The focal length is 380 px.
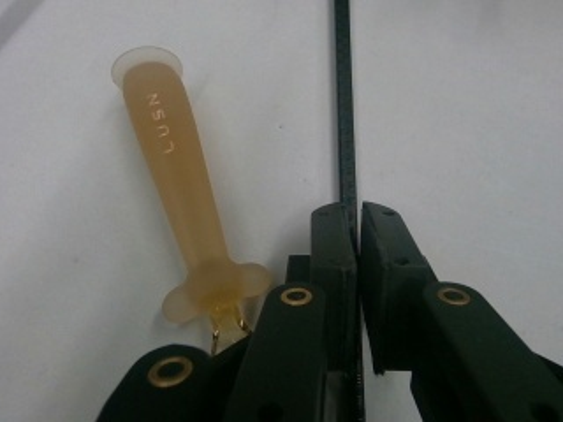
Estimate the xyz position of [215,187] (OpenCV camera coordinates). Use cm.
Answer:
(-2.0, -0.7, 12.2)

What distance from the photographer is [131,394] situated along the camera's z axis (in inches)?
2.13

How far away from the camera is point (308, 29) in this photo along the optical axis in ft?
0.49

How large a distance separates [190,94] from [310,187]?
0.179 ft

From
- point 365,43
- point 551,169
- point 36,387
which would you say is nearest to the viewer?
point 36,387

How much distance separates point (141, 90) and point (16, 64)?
0.06 meters

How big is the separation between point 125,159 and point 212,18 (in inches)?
2.64

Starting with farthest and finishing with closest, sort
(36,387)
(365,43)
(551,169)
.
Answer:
1. (365,43)
2. (551,169)
3. (36,387)

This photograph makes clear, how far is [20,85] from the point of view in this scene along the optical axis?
13.8 centimetres

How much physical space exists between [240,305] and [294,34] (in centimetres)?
10.5

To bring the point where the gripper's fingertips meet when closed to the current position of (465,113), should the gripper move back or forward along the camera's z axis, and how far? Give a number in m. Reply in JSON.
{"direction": "forward", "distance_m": 0.020}

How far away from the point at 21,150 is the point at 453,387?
5.41 inches

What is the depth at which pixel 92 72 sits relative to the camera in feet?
0.46

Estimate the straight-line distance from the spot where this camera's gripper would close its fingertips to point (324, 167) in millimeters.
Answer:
26

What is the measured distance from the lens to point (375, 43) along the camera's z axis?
0.479 feet

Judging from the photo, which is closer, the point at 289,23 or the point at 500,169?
the point at 500,169

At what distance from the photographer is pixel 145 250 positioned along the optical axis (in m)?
0.11

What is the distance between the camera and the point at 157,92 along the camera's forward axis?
4.67 inches

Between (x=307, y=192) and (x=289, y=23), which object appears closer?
(x=307, y=192)

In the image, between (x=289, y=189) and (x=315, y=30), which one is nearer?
(x=289, y=189)

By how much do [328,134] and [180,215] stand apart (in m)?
0.06

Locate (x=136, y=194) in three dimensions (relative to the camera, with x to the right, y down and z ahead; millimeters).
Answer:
(-44, -5, 121)

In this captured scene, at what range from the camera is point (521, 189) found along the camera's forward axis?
0.395 ft

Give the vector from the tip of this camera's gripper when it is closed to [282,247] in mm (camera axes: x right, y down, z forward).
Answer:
(-20, 3, 2)

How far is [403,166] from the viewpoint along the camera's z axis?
12.4 cm

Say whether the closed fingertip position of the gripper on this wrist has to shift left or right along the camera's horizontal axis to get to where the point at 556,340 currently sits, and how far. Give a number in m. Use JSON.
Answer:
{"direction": "right", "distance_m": 0.058}

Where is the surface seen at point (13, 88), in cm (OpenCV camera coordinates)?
(-9.0, -4.1, 13.8)
